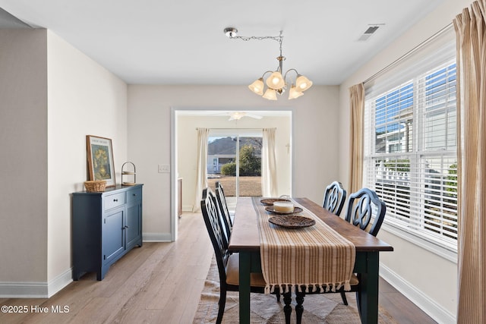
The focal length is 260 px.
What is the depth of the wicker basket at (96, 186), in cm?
274.2
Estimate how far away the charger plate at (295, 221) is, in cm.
185.8
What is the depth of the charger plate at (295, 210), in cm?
229.3
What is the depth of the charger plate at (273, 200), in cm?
282.2
